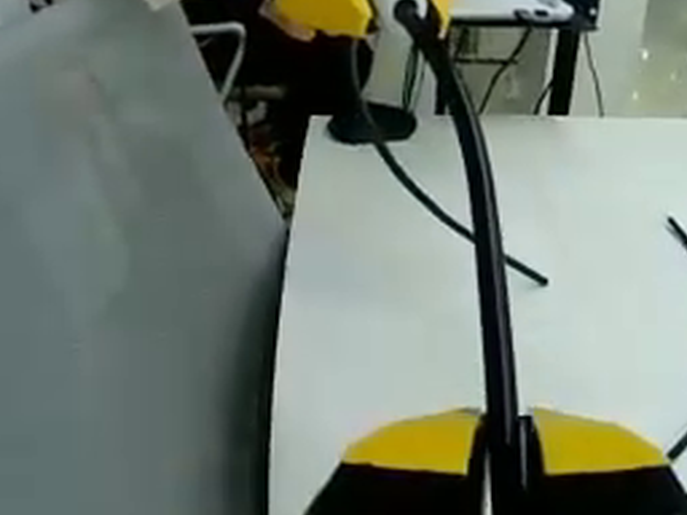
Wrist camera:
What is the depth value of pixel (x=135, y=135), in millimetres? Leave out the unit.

348

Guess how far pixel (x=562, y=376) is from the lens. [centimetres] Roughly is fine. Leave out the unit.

34

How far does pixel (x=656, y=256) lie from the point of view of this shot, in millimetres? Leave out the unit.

433

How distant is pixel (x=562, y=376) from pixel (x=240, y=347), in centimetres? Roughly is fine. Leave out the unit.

22

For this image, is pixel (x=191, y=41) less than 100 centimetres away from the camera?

yes

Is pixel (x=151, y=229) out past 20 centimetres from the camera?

yes

